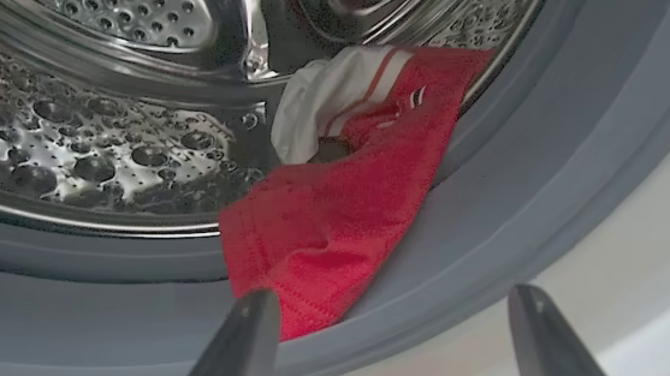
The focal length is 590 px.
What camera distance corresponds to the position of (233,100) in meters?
0.500

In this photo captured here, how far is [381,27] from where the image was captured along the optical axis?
1.599 feet

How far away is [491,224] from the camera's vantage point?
0.183m

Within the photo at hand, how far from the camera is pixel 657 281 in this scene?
19.0 centimetres

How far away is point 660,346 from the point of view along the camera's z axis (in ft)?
0.644
